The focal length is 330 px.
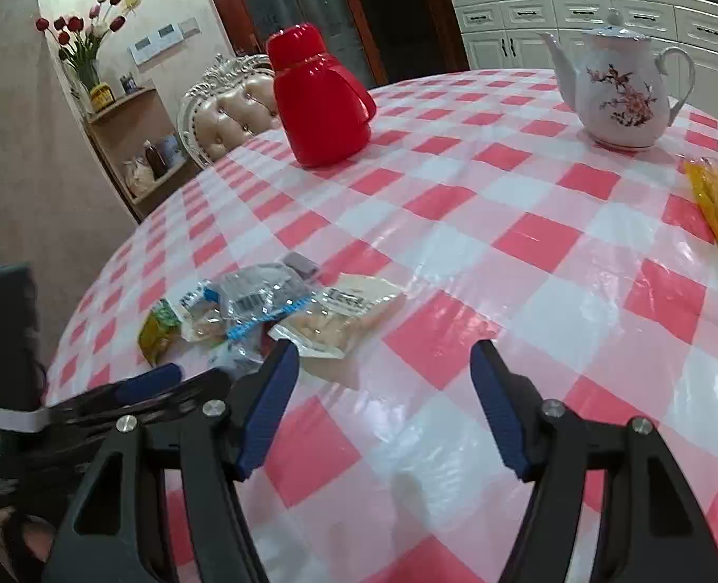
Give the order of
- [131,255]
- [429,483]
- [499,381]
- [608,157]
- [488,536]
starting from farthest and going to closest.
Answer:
[131,255] > [608,157] > [429,483] > [488,536] > [499,381]

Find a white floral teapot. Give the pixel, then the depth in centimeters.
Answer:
[623, 97], 20.1 centimeters

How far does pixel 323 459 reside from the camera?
0.168 meters

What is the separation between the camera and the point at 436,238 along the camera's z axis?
26.7cm

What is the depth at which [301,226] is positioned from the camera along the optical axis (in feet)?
1.222

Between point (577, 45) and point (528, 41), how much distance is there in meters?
0.327

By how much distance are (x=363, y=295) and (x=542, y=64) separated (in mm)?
2050

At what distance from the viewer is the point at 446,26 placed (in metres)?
1.645

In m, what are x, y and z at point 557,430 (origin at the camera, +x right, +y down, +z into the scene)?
(0.048, 0.036, 0.064)

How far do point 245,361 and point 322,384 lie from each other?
0.057 metres

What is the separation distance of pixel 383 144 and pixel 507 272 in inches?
13.88

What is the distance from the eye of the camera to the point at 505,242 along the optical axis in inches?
9.17

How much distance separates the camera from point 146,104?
3.173 ft

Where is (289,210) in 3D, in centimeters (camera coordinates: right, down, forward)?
(-9.5, -10.8, 42.0)

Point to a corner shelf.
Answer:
(132, 155)

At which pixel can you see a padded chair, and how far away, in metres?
(232, 107), 1.073 metres

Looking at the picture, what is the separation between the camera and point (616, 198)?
0.699 feet

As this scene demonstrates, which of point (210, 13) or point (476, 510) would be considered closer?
point (476, 510)

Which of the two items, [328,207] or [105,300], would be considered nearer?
[328,207]

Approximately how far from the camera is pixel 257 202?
0.486 meters
